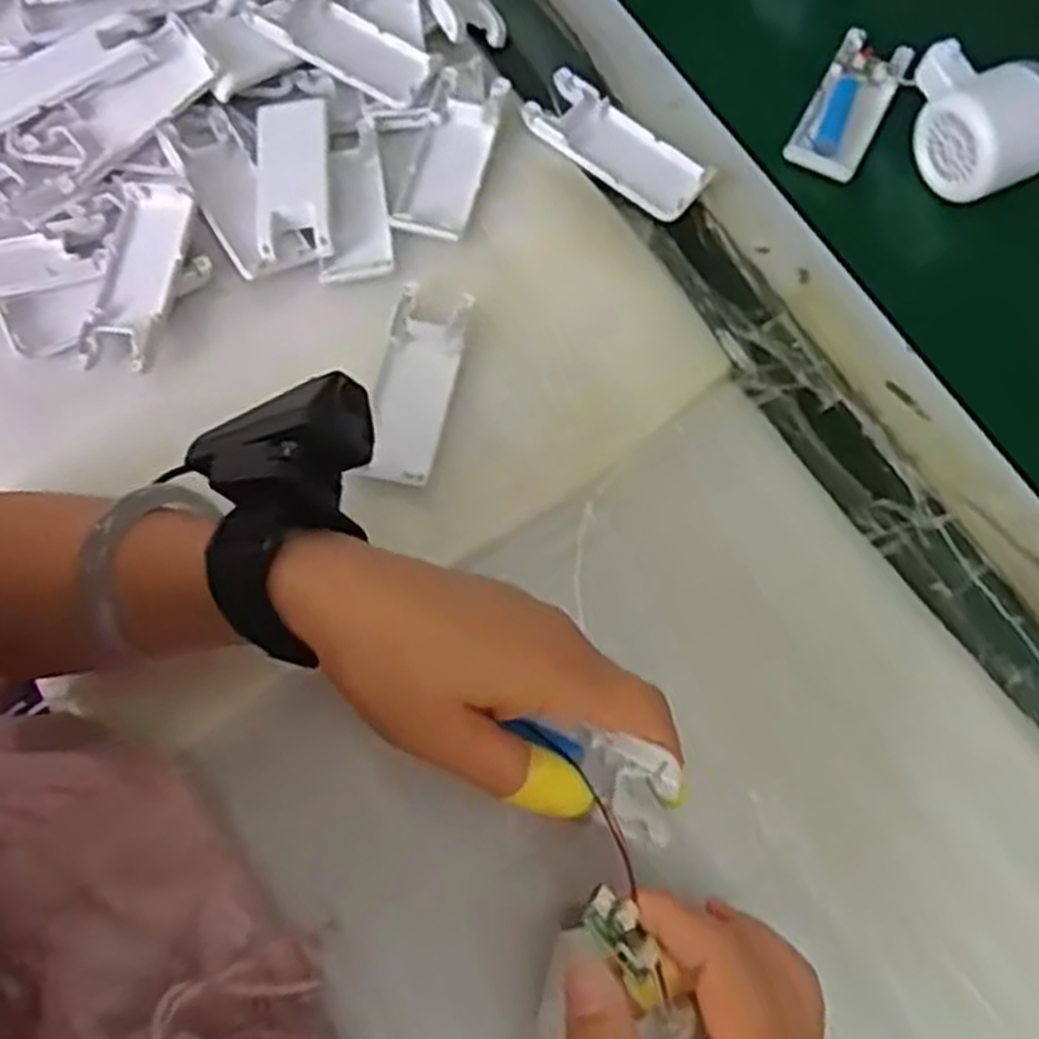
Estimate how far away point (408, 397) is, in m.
0.445
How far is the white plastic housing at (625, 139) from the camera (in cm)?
50.9
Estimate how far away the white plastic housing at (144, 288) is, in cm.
47.1
